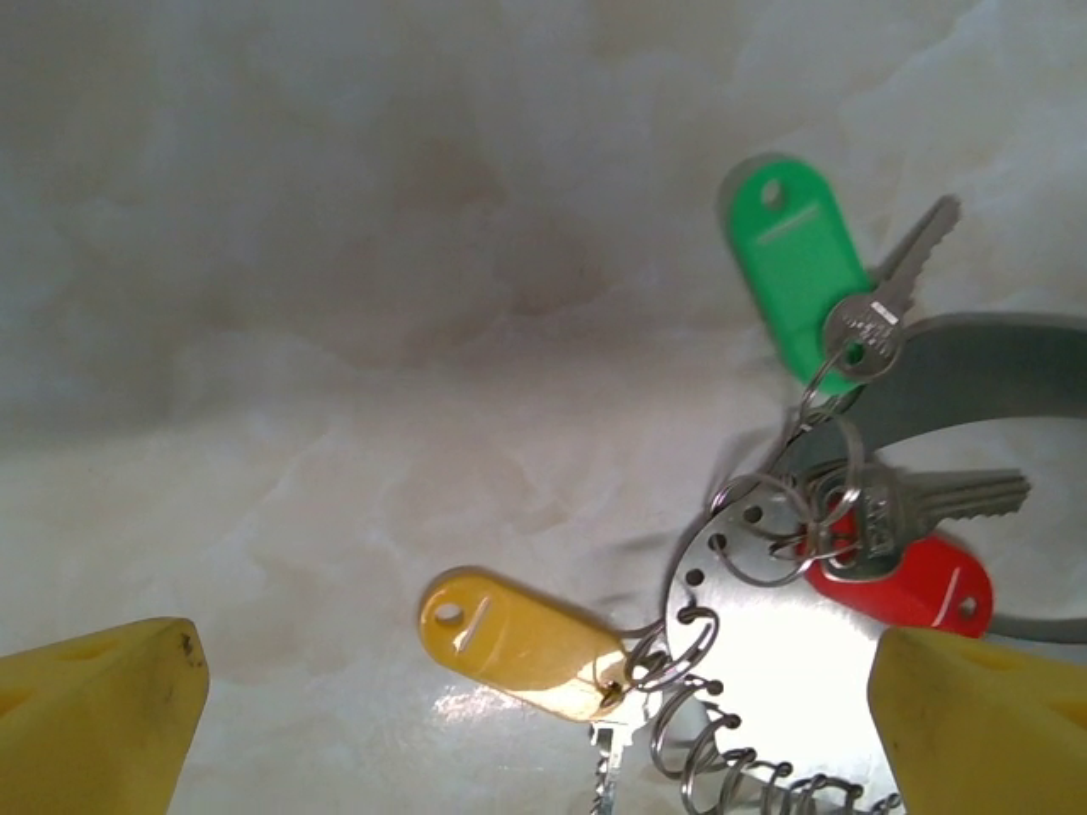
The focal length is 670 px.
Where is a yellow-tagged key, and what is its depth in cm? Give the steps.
Position in the image: (500, 635)
Edge pixels: (423, 600), (623, 691)
Apparent size = sqrt((623 - 423)^2 + (691 - 600)^2) = 220 px
Real size: about 4.9 cm
Depth = focal length * real size / apparent size = 670 * 4.9 / 220 = 14.9 cm
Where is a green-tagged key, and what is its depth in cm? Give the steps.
Position in the image: (787, 233)
Edge pixels: (749, 285), (851, 240)
Apparent size = sqrt((851 - 749)^2 + (285 - 240)^2) = 111 px
Real size: about 2.3 cm
Depth = focal length * real size / apparent size = 670 * 2.3 / 111 = 13.9 cm
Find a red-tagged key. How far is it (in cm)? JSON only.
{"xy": [941, 590], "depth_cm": 14.7}
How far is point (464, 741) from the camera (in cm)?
15.1
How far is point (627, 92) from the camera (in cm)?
12.7
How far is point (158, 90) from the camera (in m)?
0.120
